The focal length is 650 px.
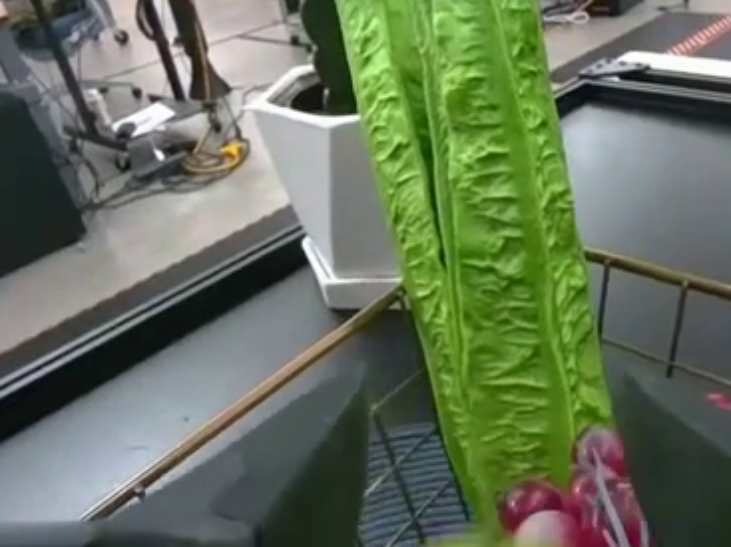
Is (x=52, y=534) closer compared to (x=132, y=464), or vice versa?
(x=52, y=534)

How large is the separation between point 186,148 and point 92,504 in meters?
3.023

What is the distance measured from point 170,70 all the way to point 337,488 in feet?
11.914

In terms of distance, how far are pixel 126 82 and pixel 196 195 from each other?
117.6 centimetres

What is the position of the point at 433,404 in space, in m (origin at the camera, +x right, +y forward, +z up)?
(0.038, 0.351, -0.072)

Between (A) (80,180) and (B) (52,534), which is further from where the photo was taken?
(A) (80,180)

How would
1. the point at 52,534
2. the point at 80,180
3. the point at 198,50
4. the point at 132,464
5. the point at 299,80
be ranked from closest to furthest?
the point at 52,534 → the point at 132,464 → the point at 299,80 → the point at 80,180 → the point at 198,50

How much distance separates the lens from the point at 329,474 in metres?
0.069

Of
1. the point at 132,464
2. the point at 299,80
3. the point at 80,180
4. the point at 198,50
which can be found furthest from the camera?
the point at 198,50

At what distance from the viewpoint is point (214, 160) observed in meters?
3.091

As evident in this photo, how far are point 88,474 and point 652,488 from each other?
344 mm

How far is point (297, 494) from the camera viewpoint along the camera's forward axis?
0.066 meters

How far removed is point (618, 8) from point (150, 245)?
310.3 centimetres

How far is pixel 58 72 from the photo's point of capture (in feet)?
10.841

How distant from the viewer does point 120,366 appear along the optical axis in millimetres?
441

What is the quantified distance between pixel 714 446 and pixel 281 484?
0.159 feet

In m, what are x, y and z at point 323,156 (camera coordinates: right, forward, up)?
(-0.023, 0.377, 0.067)

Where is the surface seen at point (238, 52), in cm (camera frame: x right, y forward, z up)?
(-82.7, 439.1, 146.1)

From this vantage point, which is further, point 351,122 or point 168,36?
point 168,36

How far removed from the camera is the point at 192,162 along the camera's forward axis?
121.26 inches

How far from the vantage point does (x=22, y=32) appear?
10.118ft

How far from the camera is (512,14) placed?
0.599ft

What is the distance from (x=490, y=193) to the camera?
0.189 metres
